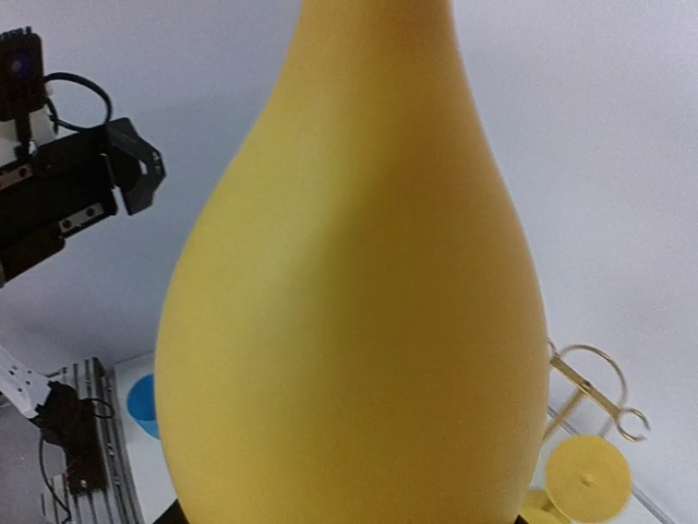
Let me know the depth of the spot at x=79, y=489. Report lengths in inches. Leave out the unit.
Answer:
17.0
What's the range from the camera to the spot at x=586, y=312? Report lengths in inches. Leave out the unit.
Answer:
20.2
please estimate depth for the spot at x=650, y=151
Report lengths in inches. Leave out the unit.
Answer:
13.9
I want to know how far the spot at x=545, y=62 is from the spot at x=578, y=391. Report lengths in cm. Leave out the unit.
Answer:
44.9
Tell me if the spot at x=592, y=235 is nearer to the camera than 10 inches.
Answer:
no
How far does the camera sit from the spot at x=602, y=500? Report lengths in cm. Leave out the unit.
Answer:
18.1
